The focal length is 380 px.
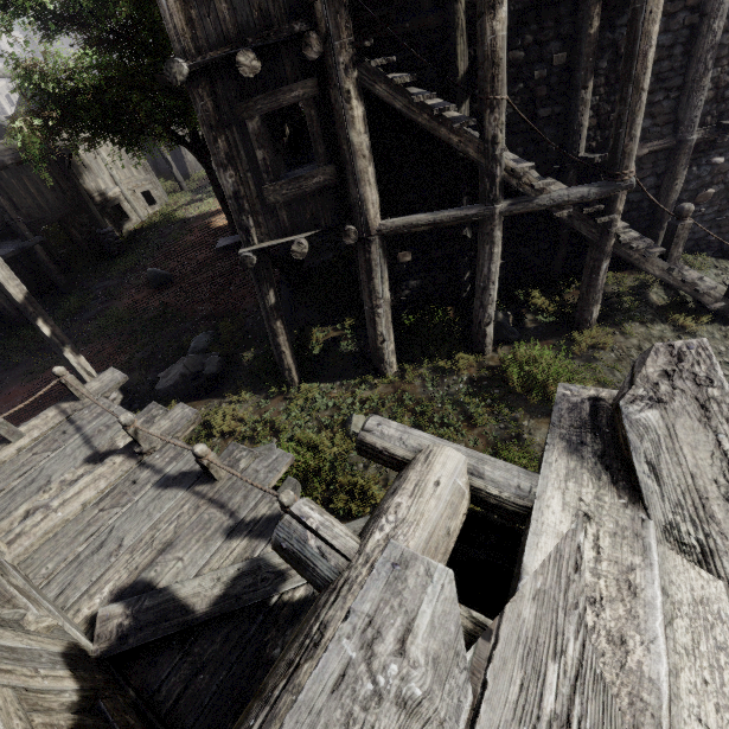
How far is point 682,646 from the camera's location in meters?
1.33

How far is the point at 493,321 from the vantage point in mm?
9354

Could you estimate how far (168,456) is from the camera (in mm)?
5872

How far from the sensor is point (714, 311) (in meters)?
9.13

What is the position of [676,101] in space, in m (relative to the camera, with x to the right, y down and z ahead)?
(6.64, -5.60, 8.02)

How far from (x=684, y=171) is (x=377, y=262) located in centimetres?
768

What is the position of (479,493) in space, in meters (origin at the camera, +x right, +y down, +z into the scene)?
(0.62, 0.70, 2.06)

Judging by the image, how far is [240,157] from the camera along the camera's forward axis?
6378 millimetres

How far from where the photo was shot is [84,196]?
17413 mm

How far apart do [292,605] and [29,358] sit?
1444 centimetres

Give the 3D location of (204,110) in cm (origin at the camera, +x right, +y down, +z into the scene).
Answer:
(-250, -396, 589)

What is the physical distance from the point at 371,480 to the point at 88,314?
46.0 feet

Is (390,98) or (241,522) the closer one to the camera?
(241,522)

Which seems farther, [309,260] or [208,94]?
[309,260]

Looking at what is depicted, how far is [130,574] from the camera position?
455 cm

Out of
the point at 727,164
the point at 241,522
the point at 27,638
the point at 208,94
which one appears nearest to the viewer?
the point at 27,638

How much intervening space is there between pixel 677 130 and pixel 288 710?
465 inches

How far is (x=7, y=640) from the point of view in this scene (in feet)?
9.98

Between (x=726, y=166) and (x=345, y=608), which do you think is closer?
(x=345, y=608)

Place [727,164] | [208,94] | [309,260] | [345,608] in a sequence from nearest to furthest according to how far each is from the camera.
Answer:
1. [345,608]
2. [208,94]
3. [727,164]
4. [309,260]

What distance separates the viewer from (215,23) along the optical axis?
5.38 metres

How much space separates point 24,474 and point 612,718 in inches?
312

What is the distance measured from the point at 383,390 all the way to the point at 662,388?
269 inches
